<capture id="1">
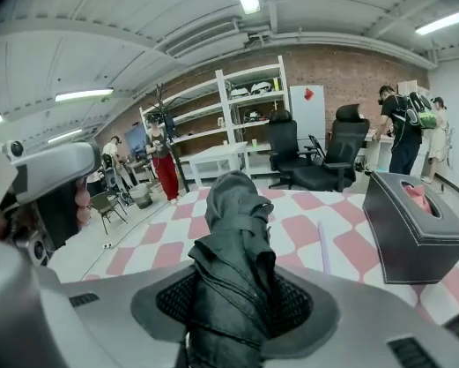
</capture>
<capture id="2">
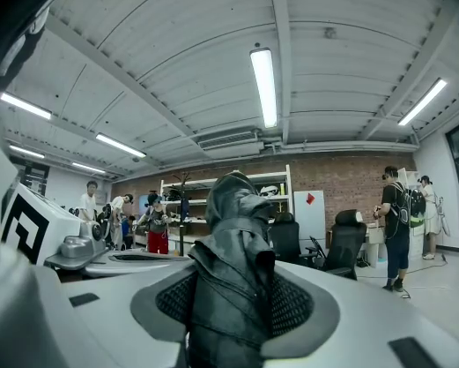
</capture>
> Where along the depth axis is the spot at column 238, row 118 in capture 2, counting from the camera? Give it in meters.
approximately 2.43 meters
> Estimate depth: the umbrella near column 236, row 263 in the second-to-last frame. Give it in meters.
approximately 0.08 meters
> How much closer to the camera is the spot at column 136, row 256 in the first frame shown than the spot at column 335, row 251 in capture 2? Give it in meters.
0.89 meters
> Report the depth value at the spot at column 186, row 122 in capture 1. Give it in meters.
approximately 2.98 meters
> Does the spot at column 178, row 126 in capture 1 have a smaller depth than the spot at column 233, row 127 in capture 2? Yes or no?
no
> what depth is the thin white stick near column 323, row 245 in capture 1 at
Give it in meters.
approximately 0.18 meters
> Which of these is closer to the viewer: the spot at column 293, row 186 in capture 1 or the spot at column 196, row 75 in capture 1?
the spot at column 293, row 186 in capture 1
